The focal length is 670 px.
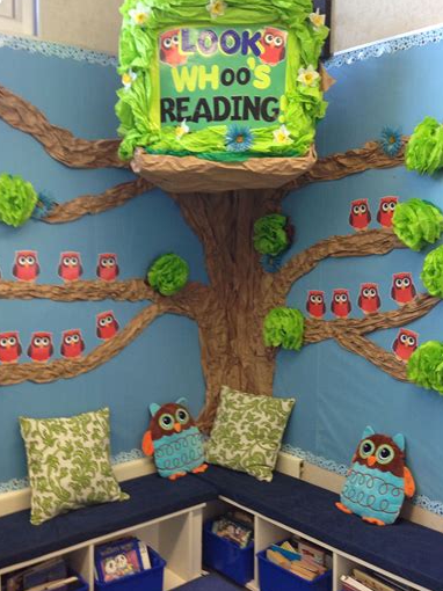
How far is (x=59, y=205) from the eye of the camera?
3025 millimetres

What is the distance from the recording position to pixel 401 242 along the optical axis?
289cm

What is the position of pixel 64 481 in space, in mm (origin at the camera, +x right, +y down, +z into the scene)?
(-672, 796, 2888)

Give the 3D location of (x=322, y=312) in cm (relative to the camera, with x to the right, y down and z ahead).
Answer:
(49, 8, 325)

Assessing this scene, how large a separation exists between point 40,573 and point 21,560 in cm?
19

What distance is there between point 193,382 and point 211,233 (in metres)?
0.80

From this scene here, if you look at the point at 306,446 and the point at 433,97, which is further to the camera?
the point at 306,446

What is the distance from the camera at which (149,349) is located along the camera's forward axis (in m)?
3.39

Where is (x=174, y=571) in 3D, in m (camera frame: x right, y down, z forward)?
(-0.23, 1.33, 3.26)

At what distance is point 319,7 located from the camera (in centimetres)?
315

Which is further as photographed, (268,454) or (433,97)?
(268,454)

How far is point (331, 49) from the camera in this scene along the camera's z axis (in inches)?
125

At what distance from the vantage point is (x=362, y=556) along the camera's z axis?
263 centimetres

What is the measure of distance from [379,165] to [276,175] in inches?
21.0

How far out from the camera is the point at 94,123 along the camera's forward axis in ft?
10.2

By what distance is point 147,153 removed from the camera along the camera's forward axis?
8.83 ft

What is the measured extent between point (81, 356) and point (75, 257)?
46 cm

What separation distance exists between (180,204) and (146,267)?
0.38 metres

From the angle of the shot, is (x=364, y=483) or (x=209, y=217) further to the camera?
(x=209, y=217)

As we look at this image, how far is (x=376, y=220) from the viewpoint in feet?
9.79

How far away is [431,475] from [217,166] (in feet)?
5.07
